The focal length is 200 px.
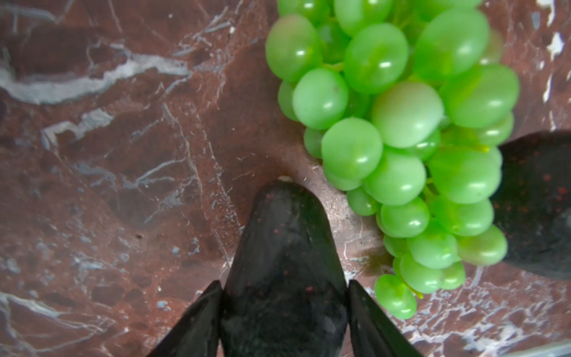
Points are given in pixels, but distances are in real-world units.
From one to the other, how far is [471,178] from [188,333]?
102mm

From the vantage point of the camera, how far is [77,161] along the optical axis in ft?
0.344

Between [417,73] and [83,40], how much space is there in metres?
0.144

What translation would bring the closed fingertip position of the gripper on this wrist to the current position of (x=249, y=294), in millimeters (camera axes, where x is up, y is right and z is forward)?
(10, -12, -19)

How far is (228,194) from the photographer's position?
0.116 meters

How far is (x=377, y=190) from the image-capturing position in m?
0.067

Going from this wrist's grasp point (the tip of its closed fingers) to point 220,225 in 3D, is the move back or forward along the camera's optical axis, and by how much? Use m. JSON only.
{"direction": "forward", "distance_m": 0.026}

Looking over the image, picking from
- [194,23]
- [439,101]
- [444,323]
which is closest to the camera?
[439,101]

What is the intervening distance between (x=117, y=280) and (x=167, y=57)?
12.4 centimetres

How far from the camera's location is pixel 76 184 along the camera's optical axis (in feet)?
0.352

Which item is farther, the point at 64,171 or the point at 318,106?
the point at 64,171

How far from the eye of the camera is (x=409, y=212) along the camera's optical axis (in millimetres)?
81

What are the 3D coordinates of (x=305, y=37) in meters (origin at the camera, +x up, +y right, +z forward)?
(0.042, 0.007, 0.064)

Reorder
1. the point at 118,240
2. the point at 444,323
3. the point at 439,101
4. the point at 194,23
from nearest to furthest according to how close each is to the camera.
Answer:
the point at 439,101 → the point at 194,23 → the point at 118,240 → the point at 444,323

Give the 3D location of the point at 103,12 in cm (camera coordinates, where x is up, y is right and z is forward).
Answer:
(7.1, -8.3, 9.2)

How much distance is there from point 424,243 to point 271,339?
70 mm

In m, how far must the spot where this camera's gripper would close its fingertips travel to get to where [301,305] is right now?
0.024

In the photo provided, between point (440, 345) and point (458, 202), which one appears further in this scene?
point (440, 345)

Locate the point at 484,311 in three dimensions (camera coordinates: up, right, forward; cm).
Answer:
(-9.7, 15.5, 15.5)

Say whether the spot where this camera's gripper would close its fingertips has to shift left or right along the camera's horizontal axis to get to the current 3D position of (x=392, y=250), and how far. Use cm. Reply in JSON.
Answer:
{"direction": "right", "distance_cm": 6.3}

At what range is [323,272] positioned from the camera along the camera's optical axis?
7.9 centimetres

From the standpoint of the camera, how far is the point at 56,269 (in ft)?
0.383

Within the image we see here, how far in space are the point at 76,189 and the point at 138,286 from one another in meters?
0.063

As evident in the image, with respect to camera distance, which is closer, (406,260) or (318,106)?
(318,106)

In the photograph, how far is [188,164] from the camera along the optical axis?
110mm

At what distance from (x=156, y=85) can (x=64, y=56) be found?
42mm

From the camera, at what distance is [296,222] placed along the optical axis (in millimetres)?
86
